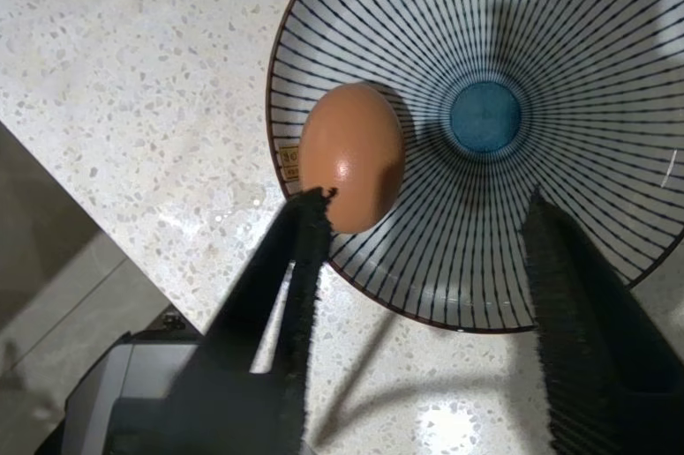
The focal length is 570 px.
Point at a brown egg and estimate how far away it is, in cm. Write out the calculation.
Position in the image: (351, 146)
Edges: (351, 84), (351, 233)
Size in the image = 233 - 84 = 149 px
Physical size ≈ 5.9 cm
Depth = focal length × physical size / size in the image = 570 × 5.9 / 149 = 22.6 cm
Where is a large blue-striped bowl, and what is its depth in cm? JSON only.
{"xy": [531, 33], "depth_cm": 23.9}
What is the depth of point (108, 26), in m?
0.261
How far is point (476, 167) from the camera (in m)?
0.248
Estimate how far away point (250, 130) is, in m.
0.264
